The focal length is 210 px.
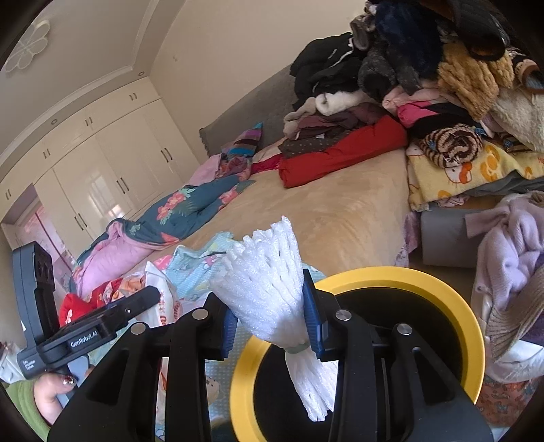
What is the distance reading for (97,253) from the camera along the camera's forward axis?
1.039 m

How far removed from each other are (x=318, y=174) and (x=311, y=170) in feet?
0.089

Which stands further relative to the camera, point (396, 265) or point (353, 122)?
point (353, 122)

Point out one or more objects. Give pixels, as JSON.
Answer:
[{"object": "green sleeve", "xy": [25, 403]}, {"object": "lilac garment", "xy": [510, 245]}, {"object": "yellow-rimmed bin", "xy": [452, 306]}]

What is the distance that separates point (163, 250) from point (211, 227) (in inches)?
13.63

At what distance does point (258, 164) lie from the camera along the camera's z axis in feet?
4.652

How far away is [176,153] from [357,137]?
2913 millimetres

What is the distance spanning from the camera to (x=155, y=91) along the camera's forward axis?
248.4 centimetres

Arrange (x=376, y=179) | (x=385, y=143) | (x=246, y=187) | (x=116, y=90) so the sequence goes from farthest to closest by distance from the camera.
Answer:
(x=116, y=90) > (x=246, y=187) > (x=385, y=143) > (x=376, y=179)

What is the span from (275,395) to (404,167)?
71.8cm

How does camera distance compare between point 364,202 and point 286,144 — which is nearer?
point 364,202

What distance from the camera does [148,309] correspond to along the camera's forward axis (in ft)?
0.534

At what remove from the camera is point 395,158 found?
0.590 meters

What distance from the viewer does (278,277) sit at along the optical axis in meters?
0.104

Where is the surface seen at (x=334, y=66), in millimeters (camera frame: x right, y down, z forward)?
(255, -632, 635)

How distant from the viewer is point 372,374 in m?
0.045

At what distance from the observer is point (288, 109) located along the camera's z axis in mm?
1350

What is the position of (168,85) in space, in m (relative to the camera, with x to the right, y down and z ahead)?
(-1.479, -2.002, 2.261)
